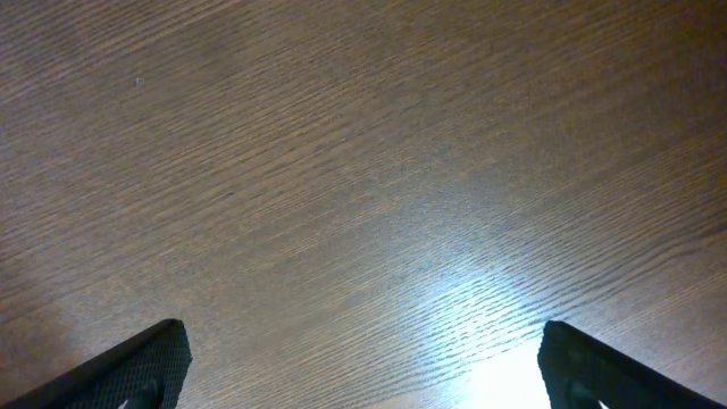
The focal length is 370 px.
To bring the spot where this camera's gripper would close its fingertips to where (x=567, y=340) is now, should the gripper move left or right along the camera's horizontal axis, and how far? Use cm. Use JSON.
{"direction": "right", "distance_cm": 4.7}

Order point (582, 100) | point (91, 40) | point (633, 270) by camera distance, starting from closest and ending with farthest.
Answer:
point (91, 40) → point (582, 100) → point (633, 270)

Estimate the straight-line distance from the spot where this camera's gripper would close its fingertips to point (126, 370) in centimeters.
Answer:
5.1

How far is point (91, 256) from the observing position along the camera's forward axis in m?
0.210

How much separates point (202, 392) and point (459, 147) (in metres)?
0.227

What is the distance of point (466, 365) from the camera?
0.261 metres

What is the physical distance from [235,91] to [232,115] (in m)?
0.013

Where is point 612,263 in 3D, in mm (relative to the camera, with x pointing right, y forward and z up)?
(181, 262, -43)

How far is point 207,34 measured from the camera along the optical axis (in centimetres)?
19.8

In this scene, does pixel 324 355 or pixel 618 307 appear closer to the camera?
pixel 324 355

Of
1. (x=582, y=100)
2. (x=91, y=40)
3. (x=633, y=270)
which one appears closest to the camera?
(x=91, y=40)

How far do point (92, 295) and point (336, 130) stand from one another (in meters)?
0.173

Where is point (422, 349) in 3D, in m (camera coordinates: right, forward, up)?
(0.043, 0.253, -0.101)

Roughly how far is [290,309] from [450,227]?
11.5cm

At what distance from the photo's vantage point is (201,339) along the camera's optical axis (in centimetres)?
22.9

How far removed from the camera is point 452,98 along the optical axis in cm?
22.4

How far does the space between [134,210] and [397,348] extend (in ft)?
0.607

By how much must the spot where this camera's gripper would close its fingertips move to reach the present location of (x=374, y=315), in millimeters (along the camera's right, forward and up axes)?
(9, 148, -39)

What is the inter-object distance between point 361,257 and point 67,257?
0.170m

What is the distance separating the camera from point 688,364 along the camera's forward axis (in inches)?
11.45

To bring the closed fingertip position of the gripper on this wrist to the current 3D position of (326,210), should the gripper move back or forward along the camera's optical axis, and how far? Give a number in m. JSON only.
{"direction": "forward", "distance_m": 0.131}

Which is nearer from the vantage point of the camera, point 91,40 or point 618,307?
point 91,40

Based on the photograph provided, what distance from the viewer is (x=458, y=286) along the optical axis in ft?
0.814

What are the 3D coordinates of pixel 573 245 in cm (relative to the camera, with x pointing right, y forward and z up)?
(14.8, 25.5, -3.0)

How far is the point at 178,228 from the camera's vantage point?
21.4 cm

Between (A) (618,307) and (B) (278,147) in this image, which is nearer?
(B) (278,147)

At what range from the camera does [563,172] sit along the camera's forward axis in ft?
0.799
